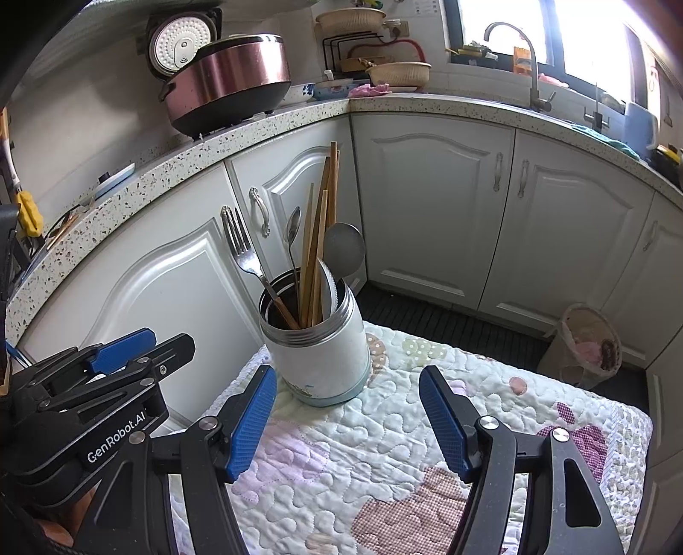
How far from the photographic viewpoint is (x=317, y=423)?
10.56 inches

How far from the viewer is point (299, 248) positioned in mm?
629

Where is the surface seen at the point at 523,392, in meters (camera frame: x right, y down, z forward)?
(0.210, 0.104, 0.242)

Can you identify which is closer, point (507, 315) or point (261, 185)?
point (261, 185)

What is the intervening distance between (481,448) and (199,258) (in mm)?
448

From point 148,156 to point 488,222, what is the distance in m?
1.026

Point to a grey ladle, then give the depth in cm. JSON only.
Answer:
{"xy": [344, 252], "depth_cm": 21.0}

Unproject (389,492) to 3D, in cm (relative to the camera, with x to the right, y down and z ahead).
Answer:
(4.4, 18.4, 20.5)

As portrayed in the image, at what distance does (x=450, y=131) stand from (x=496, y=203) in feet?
0.763

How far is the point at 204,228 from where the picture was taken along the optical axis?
0.383 meters

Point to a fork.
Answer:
[243, 252]

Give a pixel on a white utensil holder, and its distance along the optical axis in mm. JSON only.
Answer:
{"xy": [320, 359], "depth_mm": 221}

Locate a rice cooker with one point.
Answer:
[226,81]

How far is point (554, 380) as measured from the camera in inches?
9.86

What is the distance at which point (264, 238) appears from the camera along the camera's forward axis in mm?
515

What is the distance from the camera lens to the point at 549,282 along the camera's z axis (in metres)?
0.649

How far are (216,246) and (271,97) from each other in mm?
364

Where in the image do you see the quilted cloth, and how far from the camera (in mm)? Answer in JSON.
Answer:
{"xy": [427, 448], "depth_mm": 230}

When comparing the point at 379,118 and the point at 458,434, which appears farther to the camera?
the point at 379,118

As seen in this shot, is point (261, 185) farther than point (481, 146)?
No

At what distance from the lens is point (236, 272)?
1.563 feet

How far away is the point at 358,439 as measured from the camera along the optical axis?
9.80 inches

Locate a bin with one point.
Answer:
(589, 346)
